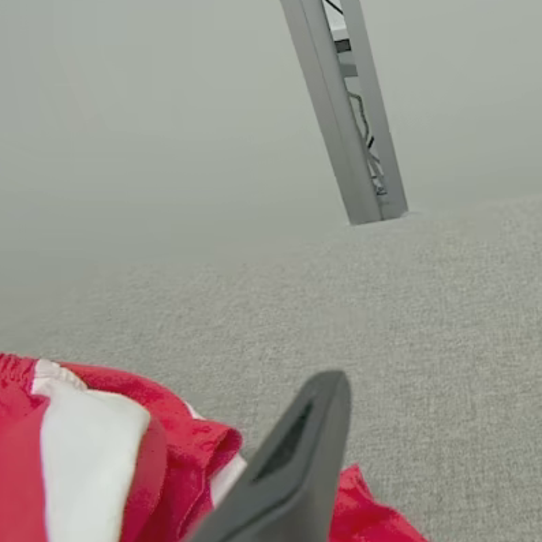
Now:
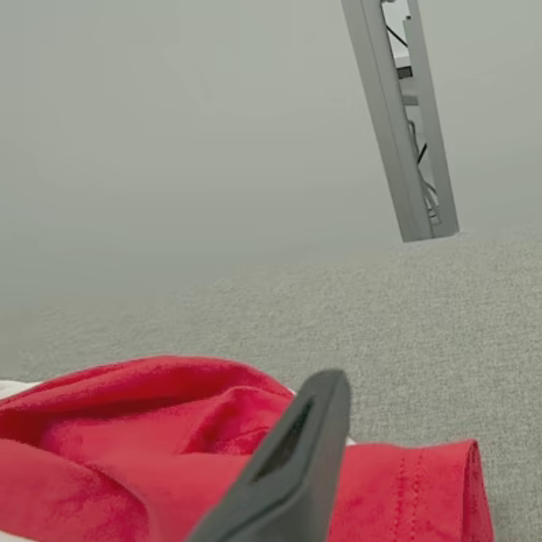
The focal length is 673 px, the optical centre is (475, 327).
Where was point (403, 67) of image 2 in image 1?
[341, 40]
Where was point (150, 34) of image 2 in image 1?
[69, 9]
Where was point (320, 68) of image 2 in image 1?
[252, 43]
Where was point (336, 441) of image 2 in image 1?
on the gripper
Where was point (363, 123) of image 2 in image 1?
[302, 100]
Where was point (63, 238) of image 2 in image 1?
out of view
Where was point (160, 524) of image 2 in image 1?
out of view
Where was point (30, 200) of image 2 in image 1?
out of view
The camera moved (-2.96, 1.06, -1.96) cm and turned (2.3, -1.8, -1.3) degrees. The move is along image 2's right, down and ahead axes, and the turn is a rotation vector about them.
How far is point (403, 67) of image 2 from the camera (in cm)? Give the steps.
Same point in image 1: (341, 40)
Lens distortion: small
With the camera's turn undone = (341, 40) rotated by (-2.3, 1.8, 1.3) degrees = (371, 70)
Disparity in x = 371 - 403 = -32 px
Pixels from centre = 371 - 475 = -104 px
Depth = (focal length × move right - pixels from centre × move ahead) / disparity = (673 × (-2.96) - (-104) × (-1.96)) / (-32) = (-1992.08 - 203.84) / (-32) = -2195.92 / (-32) = 68.6 cm
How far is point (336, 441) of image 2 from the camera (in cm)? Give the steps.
Same point in image 1: it moves with the camera, so can't triangulate
Depth ≈ 9.5 cm
